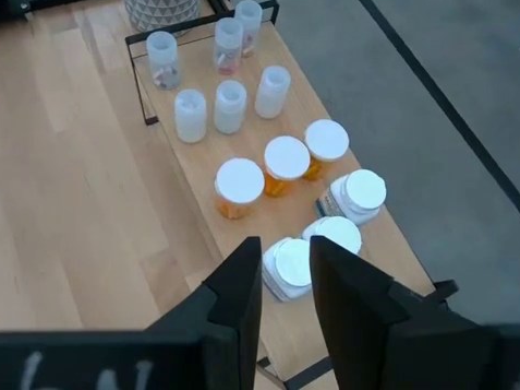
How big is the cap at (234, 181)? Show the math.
Real span ~ 4.5 cm
Edge pixels: (215, 181), (264, 181)
Span in pixels = 264 - 215 = 49 px
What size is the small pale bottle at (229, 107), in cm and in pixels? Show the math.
Real span ~ 6.1 cm
Edge pixels: (226, 134), (233, 79)
Span in pixels = sqrt((233 - 226)**2 + (134 - 79)**2) = 55 px
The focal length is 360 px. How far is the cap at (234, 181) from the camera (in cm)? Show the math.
Distance = focal length * real span / span in pixels = 360 * 4.5 / 49 = 33.1 cm
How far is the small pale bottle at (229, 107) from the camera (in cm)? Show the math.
Distance = focal length * real span / span in pixels = 360 * 6.1 / 55 = 39.9 cm
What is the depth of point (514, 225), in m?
1.508
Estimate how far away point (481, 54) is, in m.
1.843
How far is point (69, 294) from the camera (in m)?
0.466
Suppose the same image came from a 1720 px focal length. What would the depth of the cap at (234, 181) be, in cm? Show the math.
Distance = focal length * real span / span in pixels = 1720 * 4.5 / 49 = 158.0 cm
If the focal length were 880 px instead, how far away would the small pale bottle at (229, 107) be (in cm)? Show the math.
Distance = focal length * real span / span in pixels = 880 * 6.1 / 55 = 97.6 cm
